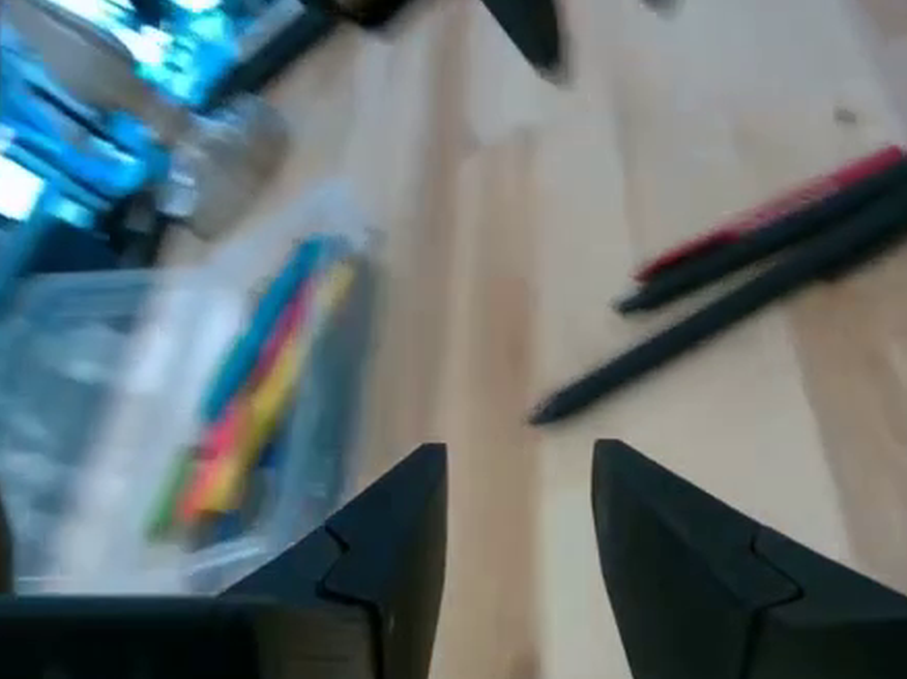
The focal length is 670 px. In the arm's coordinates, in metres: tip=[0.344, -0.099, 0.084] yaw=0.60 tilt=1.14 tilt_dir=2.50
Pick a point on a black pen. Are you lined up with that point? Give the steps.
Black pen: at (769, 290)
Spot straight below the gripper: (715, 626)
Gap right in the image ≈ 0.041 m
Gap up in the image ≈ 0.088 m
Image right, in the arm's axes = (cos(yaw), sin(yaw)) = (cos(0.60), sin(0.60)) = (0.825, 0.565)
Image up, in the arm's axes = (-sin(yaw), cos(yaw)) = (-0.565, 0.825)
Move = gap right × image right + gap up × image up = 0.041 × (0.825, 0.565) + 0.088 × (-0.565, 0.825) = (-0.016, 0.096) m
Target = tip + move = (0.344, -0.099) + (-0.016, 0.096) = (0.328, -0.003) m
Length of the move = √((-0.016)² + 0.096²) = 0.097 m
Lined up (within 0.02 m)? 0.097 ≥ 0.02, so no
